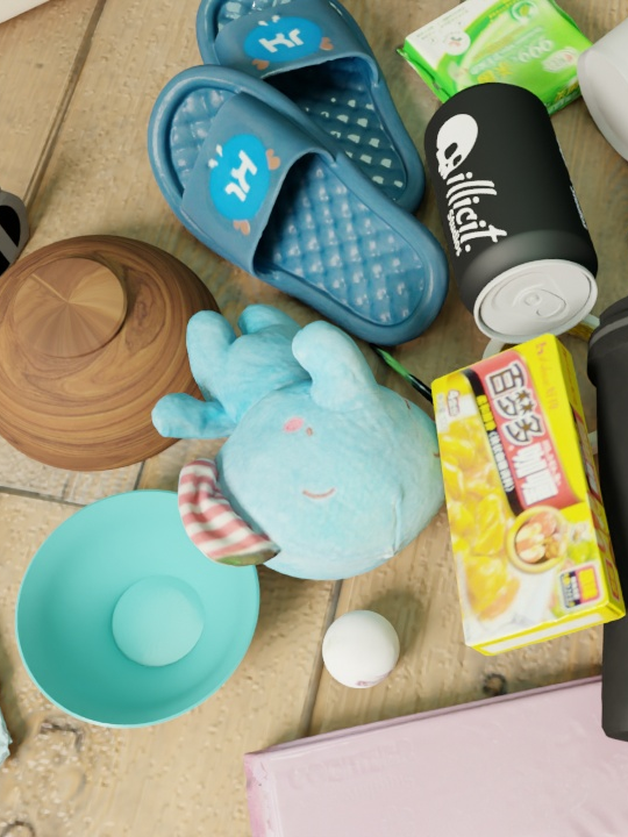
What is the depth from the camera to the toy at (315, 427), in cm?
56.9
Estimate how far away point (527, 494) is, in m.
0.523
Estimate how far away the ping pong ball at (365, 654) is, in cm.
56.2
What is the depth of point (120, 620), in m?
0.538
